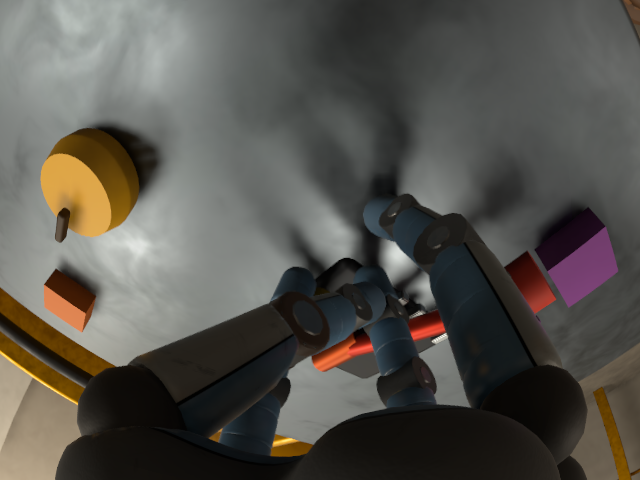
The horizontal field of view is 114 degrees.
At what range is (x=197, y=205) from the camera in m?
0.181

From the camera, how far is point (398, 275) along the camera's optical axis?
20.7cm

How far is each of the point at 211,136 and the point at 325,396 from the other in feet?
0.980

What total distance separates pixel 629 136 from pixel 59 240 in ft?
1.167

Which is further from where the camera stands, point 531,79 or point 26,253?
point 26,253

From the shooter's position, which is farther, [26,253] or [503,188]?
[26,253]

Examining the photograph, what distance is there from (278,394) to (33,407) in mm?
5932

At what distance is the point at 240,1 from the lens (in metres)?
0.111

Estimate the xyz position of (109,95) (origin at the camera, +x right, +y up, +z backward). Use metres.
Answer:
(-0.115, 0.079, -0.137)

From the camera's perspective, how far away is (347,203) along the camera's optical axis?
175 millimetres

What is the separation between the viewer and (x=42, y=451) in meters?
2.784

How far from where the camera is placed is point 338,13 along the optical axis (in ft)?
0.372

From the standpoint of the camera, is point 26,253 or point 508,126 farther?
point 26,253

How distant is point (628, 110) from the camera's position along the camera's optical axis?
117 millimetres

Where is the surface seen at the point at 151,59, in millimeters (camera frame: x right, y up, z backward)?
(-83, 89, -126)

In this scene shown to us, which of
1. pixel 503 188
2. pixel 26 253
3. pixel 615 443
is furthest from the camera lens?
pixel 615 443

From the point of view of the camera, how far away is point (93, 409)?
4.1cm

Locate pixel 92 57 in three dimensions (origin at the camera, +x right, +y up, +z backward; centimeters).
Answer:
(-12.2, 9.8, -12.2)

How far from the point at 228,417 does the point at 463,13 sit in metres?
0.169

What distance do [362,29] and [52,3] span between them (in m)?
0.172

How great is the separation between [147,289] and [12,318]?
6.183 feet

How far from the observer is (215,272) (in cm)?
21.5

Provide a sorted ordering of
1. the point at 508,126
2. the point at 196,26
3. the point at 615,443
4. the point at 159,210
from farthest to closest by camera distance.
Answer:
the point at 615,443
the point at 159,210
the point at 508,126
the point at 196,26
